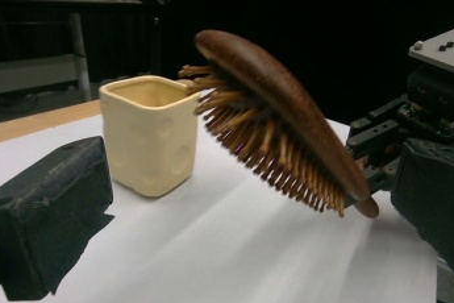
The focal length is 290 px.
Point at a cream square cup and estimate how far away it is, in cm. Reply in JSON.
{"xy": [150, 121], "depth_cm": 26.1}
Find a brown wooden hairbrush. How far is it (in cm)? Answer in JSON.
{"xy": [316, 171], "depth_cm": 16.3}
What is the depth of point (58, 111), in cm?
50.7
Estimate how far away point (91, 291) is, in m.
0.219
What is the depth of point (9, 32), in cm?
150.1
